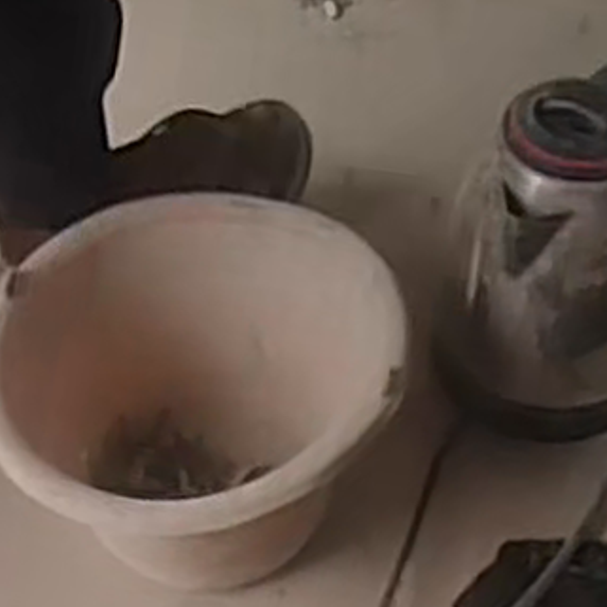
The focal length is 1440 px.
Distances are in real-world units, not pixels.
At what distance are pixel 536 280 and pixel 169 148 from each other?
27.9cm

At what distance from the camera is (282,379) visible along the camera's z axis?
967 mm

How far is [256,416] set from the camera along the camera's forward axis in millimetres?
979

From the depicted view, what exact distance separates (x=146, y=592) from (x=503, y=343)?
281 mm

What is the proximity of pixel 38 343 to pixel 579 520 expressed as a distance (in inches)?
14.23

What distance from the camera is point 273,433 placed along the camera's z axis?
983 millimetres

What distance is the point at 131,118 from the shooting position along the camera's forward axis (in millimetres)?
1204

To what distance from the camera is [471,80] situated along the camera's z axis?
1.249m

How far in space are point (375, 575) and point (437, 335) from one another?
8.54 inches

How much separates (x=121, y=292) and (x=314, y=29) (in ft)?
1.496

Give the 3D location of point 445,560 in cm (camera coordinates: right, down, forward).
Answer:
(9.1, 16.5, 93.5)

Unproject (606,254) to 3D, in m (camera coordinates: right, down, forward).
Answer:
(0.184, -0.030, 0.885)

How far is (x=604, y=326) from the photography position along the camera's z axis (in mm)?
933

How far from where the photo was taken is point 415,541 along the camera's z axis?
94.7cm

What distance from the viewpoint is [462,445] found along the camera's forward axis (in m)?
1.020

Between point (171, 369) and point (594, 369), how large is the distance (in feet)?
0.915

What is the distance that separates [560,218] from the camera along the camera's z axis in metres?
0.871

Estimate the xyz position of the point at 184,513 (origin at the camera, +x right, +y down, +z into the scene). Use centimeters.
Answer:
(-6.3, 11.1, 76.5)
